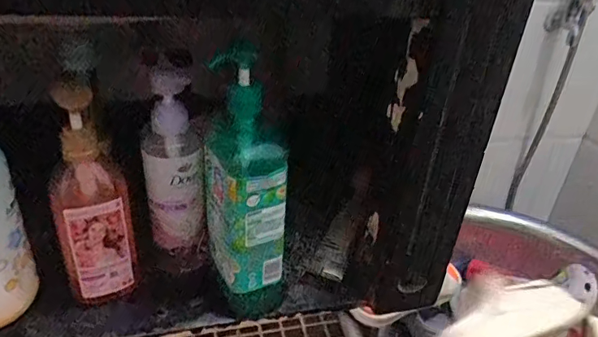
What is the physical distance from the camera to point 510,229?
3.485 feet

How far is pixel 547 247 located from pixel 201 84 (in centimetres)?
92.7

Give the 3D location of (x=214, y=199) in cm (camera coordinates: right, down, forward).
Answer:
(-8.6, 3.1, 47.7)

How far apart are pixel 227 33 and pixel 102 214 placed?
210 millimetres

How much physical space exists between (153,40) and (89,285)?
0.26m

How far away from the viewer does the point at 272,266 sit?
489 millimetres

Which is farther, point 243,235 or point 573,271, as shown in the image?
point 573,271

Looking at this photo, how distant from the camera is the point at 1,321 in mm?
463

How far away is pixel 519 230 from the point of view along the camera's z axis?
3.480ft

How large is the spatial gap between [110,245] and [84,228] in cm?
3.3

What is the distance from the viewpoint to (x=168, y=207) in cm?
50.4

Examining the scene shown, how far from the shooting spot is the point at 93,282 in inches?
19.24

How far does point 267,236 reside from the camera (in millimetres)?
464

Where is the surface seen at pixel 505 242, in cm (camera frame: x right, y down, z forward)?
(46.6, 16.8, 106.2)

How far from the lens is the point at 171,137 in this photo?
0.47m

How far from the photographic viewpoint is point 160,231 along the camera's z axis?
0.52 meters

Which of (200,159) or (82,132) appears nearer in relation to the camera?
(82,132)

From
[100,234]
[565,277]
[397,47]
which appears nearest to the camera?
[397,47]

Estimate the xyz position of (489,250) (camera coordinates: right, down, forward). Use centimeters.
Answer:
(43.4, 18.6, 107.4)

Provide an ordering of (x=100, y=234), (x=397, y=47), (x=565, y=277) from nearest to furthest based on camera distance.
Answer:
(x=397, y=47), (x=100, y=234), (x=565, y=277)

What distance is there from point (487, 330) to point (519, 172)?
2.688ft

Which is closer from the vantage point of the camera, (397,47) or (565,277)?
(397,47)

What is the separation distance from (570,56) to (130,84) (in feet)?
2.85
